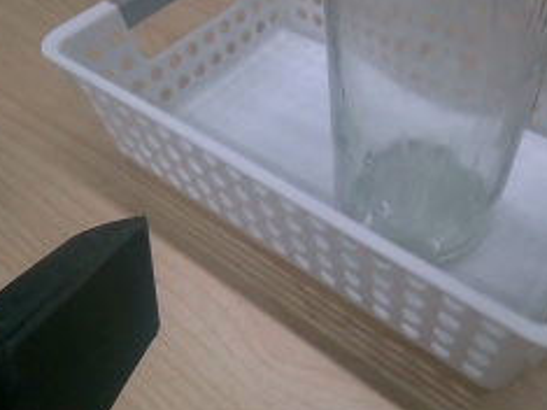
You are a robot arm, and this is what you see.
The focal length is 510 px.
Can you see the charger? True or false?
false
